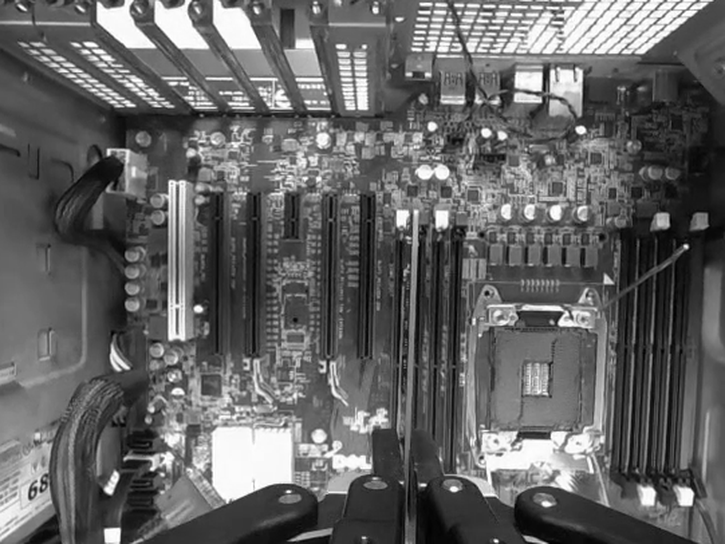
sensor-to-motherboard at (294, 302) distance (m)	0.291
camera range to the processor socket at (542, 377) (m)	0.290
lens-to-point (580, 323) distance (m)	0.285
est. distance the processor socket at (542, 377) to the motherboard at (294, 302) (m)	0.143
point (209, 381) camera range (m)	0.291
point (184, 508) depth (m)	0.221
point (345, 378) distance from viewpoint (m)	0.291
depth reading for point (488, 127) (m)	0.279
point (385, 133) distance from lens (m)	0.291
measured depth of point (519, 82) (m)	0.261
